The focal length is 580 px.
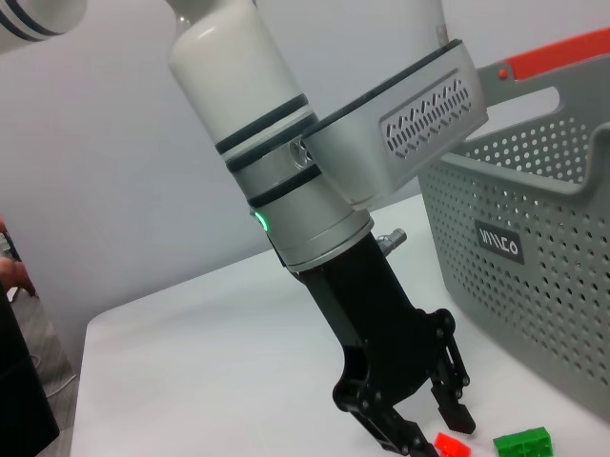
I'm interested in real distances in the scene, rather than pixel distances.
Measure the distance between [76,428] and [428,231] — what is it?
0.451 m

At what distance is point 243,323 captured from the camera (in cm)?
64.0

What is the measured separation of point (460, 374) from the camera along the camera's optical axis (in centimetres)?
37.9

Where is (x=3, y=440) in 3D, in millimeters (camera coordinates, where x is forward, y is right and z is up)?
(685, -363, -247)

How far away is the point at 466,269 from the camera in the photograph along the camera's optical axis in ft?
1.532

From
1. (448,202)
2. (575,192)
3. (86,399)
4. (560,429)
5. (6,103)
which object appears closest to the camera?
(575,192)

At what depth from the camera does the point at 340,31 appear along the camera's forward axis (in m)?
0.825

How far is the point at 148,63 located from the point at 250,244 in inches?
11.39

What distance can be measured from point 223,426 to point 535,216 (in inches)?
11.57

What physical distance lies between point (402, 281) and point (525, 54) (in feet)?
0.836

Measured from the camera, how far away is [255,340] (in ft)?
1.944

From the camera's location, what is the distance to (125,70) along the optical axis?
2.529 feet

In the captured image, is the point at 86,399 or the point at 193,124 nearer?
the point at 86,399

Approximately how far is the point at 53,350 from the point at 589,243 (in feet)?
8.450

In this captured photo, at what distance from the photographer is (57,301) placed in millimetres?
822

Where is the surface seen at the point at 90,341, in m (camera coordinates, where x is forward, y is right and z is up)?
(0.725, -0.275, -0.137)

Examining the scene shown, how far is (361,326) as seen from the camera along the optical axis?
1.103 ft

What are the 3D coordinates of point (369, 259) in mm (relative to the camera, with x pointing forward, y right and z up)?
(338, 34, -16)

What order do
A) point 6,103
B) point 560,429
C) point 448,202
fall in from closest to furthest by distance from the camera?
point 560,429
point 448,202
point 6,103

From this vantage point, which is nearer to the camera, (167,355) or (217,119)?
(217,119)

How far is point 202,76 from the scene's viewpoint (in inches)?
12.66

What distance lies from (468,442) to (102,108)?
2.059ft
